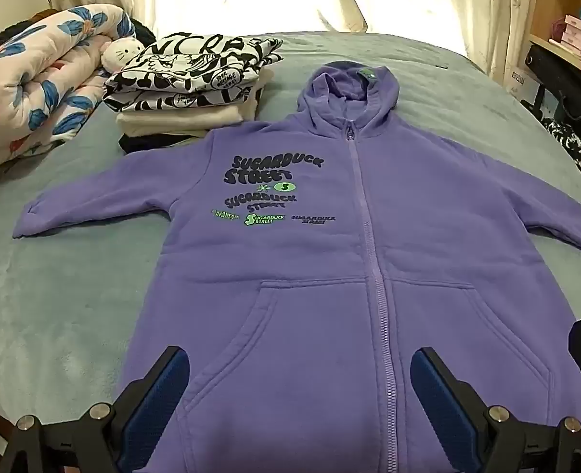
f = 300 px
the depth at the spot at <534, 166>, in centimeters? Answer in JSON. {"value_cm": 45.6}
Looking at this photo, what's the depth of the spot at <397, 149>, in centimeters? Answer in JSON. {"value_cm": 45.1}
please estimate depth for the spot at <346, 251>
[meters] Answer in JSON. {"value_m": 0.314}
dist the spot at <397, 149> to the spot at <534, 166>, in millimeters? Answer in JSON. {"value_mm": 332}
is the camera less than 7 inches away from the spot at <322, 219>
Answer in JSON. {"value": false}
